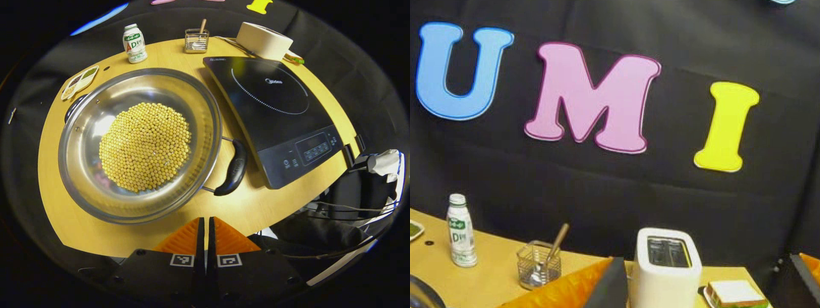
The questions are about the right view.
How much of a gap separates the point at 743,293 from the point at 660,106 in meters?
0.64

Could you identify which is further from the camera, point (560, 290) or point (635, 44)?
point (635, 44)

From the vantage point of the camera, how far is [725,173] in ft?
3.37

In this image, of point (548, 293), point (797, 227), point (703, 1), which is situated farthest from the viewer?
point (797, 227)

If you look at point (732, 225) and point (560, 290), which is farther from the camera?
point (732, 225)

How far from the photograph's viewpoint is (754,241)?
1086 mm

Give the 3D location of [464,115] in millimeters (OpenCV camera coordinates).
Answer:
(-495, -118, 979)

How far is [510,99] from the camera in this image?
985mm

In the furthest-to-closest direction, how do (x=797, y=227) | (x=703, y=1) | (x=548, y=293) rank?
1. (x=797, y=227)
2. (x=703, y=1)
3. (x=548, y=293)

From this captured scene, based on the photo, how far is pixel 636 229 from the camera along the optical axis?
1.06 meters

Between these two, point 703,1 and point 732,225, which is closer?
point 703,1

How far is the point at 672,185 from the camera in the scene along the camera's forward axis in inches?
40.58

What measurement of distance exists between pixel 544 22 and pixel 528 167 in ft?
1.66

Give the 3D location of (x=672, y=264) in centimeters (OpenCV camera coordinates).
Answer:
(10.1, 24.7, 60.6)

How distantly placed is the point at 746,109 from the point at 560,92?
0.60m

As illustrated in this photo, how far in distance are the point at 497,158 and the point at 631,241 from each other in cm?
52.5

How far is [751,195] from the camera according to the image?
1.04m

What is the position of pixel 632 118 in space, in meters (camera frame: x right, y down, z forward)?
(0.052, -0.120, 0.993)

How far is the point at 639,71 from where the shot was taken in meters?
0.97

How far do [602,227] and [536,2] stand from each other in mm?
830

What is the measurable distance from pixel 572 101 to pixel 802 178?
0.85m

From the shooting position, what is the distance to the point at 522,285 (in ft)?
2.29

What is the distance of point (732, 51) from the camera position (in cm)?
95.2
